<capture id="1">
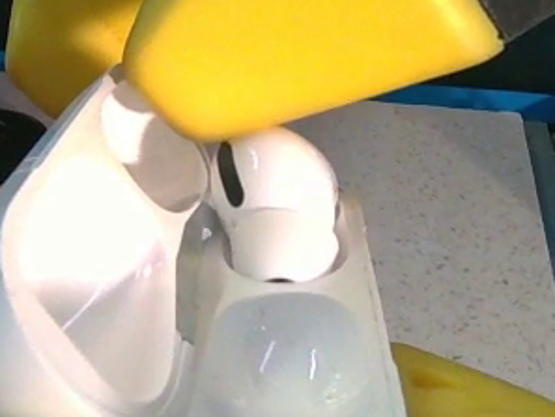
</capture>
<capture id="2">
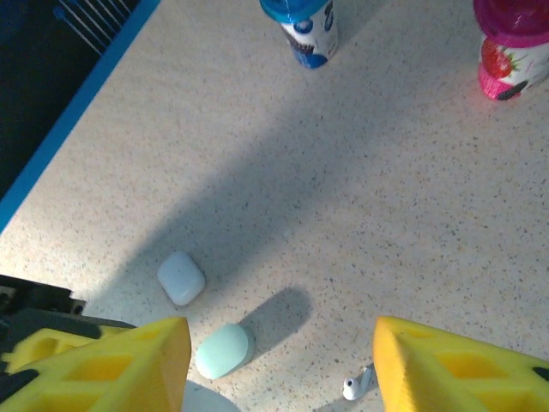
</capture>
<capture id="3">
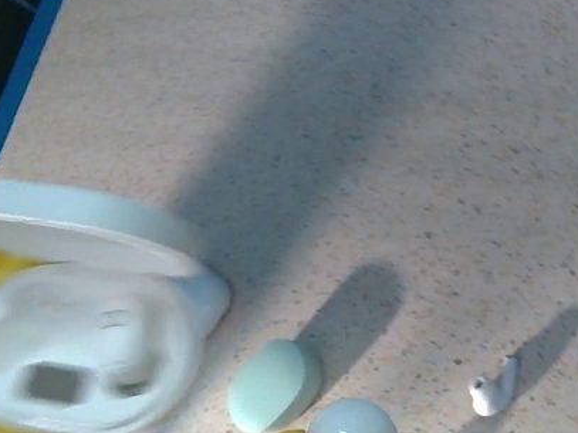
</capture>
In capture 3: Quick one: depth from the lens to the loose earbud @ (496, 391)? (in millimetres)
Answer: Roughly 251 mm
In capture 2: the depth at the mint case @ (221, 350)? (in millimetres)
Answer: Roughly 321 mm
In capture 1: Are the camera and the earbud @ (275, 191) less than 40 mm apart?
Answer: No
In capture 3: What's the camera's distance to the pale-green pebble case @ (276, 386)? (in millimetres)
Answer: Roughly 309 mm
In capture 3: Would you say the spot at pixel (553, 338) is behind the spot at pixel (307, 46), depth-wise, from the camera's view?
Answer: No
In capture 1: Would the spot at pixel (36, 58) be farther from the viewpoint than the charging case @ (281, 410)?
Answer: Yes
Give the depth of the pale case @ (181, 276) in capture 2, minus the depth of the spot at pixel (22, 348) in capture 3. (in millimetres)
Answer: 238 mm
